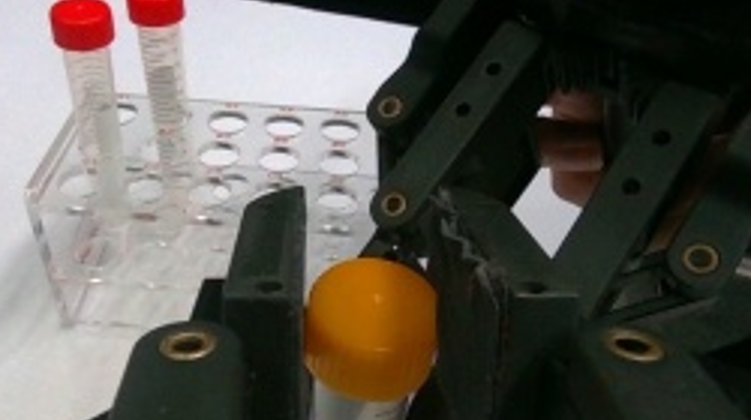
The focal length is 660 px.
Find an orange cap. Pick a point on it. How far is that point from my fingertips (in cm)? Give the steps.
Where the fingertips would meet: pixel (365, 266), depth ≈ 11.4 cm
Orange cap: pixel (373, 301), depth ≈ 9.0 cm
Ahead = object depth - fingertip depth = 9.0 - 11.4 = -2.4 cm
Right of the fingertips ≈ -0.1 cm
Down from the fingertips ≈ 0.3 cm
Straight-line distance = sqrt(ahead^2 + right^2 + down^2) = sqrt((-2.4)^2 + (-0.1)^2 + 0.3^2) = 2.4 cm
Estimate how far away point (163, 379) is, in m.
0.07
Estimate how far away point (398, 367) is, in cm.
8.9
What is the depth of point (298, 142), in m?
0.27
